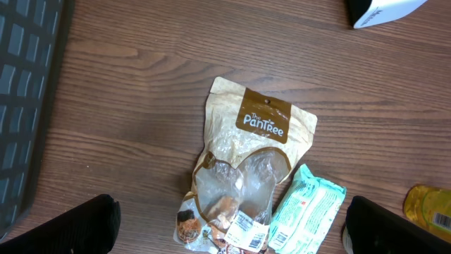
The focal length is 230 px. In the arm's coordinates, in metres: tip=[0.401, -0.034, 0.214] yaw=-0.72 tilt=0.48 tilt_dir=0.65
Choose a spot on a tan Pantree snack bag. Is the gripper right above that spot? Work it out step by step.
Tan Pantree snack bag: pixel (258, 130)
Spot straight below the gripper: (209, 156)
Offset right in the picture ~ 0.060 m
Offset up in the picture ~ 0.032 m
Picture right, in the arm's axes = (cos(yaw), sin(yaw)) = (cos(-0.72), sin(-0.72)) = (0.752, -0.659)
Picture up, in the arm's axes = (-sin(yaw), cos(yaw)) = (0.659, 0.752)
Move = offset right * picture right + offset up * picture up = 0.060 * (0.752, -0.659) + 0.032 * (0.659, 0.752) = (0.066, -0.015) m
New position = tip + move = (0.401, -0.034) + (0.066, -0.015) = (0.467, -0.049) m
Length of the move = sqrt(0.066**2 + (-0.015)**2) = 0.068 m
Lined up (within 0.02 m)? 0.068 >= 0.02, so no
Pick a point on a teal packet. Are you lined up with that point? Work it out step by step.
Teal packet: pixel (304, 215)
Spot straight below the gripper: (209, 156)
Offset right in the picture ~ 0.126 m
Offset up in the picture ~ -0.080 m
Picture right, in the arm's axes = (cos(yaw), sin(yaw)) = (cos(-0.72), sin(-0.72)) = (0.752, -0.659)
Picture up, in the arm's axes = (-sin(yaw), cos(yaw)) = (0.659, 0.752)
Move = offset right * picture right + offset up * picture up = 0.126 * (0.752, -0.659) + (-0.080) * (0.659, 0.752) = (0.042, -0.143) m
New position = tip + move = (0.401, -0.034) + (0.042, -0.143) = (0.443, -0.177) m
Length of the move = sqrt(0.042**2 + (-0.143)**2) = 0.149 m
Lined up (within 0.02 m)? 0.149 >= 0.02, so no
